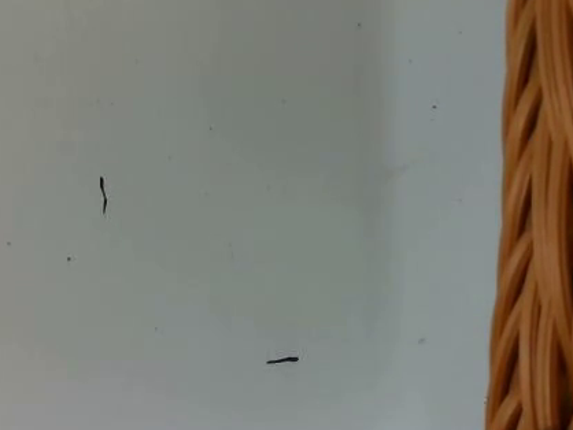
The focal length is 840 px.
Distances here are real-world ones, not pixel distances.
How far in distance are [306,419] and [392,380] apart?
0.146 ft

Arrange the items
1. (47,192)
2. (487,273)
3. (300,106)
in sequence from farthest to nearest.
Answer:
1. (487,273)
2. (300,106)
3. (47,192)

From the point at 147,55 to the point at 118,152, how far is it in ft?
0.12

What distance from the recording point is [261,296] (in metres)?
0.34

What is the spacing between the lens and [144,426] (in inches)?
12.79

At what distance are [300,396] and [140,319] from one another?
0.08m

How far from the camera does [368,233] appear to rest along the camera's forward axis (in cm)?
36.2

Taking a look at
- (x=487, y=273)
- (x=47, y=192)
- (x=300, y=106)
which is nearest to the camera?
(x=47, y=192)

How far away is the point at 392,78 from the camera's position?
1.189 feet

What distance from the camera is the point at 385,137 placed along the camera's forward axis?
1.190 ft

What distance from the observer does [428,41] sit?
36.9cm

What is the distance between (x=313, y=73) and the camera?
1.139 ft

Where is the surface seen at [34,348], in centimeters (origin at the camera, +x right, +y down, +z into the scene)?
(-9.3, 4.9, 30.6)

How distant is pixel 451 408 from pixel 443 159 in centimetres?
11.4

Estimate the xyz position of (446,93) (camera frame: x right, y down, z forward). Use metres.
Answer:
(0.069, -0.053, 0.374)

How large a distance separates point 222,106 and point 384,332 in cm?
12.2

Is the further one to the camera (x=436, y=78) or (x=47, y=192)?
(x=436, y=78)

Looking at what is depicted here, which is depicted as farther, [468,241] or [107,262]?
[468,241]

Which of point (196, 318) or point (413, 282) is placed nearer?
point (196, 318)

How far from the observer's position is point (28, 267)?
304 millimetres

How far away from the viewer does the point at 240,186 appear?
0.34 metres

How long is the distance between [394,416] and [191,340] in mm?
103

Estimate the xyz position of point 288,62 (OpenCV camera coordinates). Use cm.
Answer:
(0.1, -6.1, 34.3)
